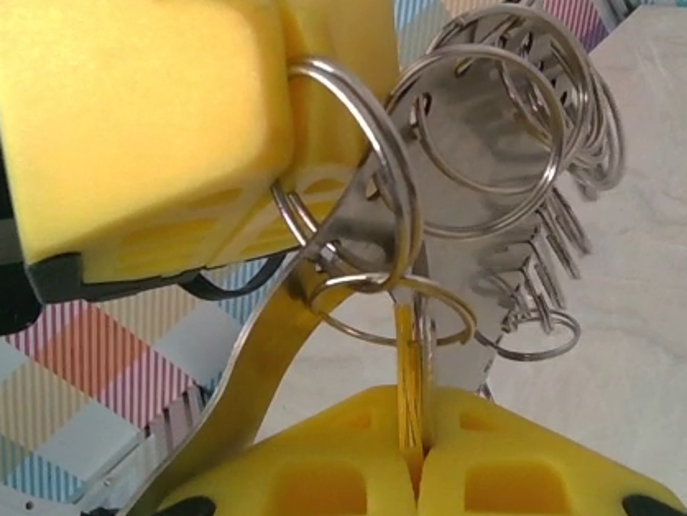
Horizontal and vertical move so the jaws point at the key at (413, 363)?
=> 0.0 cm left, then 1.8 cm up
